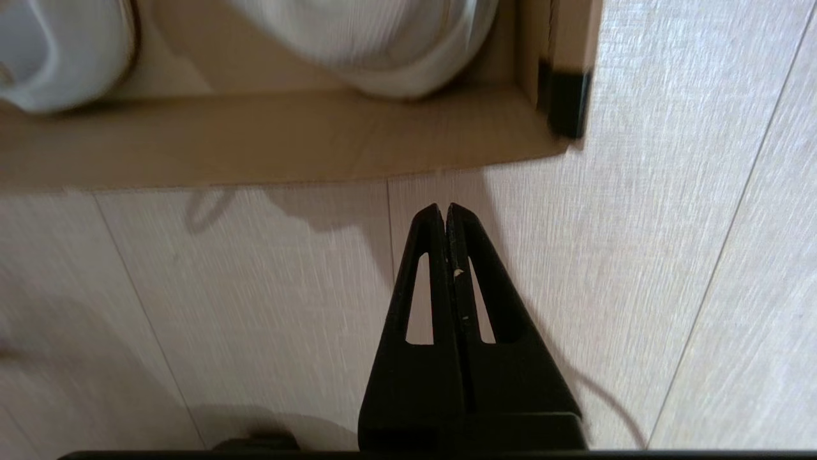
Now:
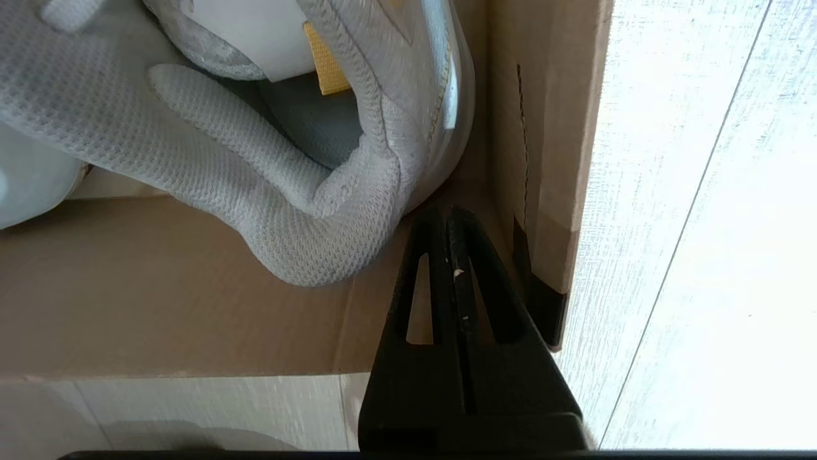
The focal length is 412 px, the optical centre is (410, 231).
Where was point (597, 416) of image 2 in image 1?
[646, 416]
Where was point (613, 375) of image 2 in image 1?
[662, 375]
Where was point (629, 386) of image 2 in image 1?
[678, 387]
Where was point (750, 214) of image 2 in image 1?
[797, 220]
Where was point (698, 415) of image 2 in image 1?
[751, 419]
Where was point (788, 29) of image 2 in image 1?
out of view
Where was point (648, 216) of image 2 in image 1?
[694, 223]
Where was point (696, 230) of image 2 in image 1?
[742, 236]
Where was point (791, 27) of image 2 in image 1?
out of view
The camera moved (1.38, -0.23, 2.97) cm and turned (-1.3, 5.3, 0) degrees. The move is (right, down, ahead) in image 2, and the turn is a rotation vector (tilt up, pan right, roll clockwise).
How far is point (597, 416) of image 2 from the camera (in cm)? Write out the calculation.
In image 1: (646, 416)
Lens distortion: small
Without the rotation = (646, 416) rotated by (1.3, -5.3, 0) degrees = (596, 397)
Disparity in y = 397 - 416 = -19 px
Pixels from centre = 397 - 231 = 166 px
Depth = (focal length · move down - pixels from centre · move ahead) / disparity = (412 · (-0.23) - 166 · 2.97) / (-19) = (-94.76 - 493.02) / (-19) = -587.78 / (-19) = 30.9 cm
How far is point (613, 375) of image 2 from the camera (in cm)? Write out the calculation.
In image 1: (662, 375)
Lens distortion: small
Without the rotation = (662, 375) rotated by (1.3, -5.3, 0) degrees = (611, 358)
Disparity in y = 358 - 375 = -17 px
Pixels from centre = 358 - 231 = 127 px
Depth = (focal length · move down - pixels from centre · move ahead) / disparity = (412 · (-0.23) - 127 · 2.97) / (-17) = (-94.76 - 377.19) / (-17) = -471.95 / (-17) = 27.8 cm
